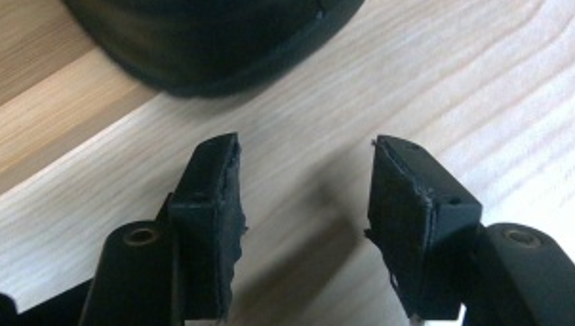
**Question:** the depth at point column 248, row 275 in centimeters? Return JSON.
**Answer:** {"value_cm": 11.6}

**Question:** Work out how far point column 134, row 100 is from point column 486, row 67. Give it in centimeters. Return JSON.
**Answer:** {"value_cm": 11.0}

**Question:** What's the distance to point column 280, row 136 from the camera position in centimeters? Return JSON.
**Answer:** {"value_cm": 12.7}

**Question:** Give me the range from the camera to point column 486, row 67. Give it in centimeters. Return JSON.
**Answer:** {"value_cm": 13.1}

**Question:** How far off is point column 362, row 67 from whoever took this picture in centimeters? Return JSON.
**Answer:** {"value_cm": 13.2}

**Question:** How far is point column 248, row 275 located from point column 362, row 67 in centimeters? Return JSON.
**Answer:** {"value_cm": 7.3}

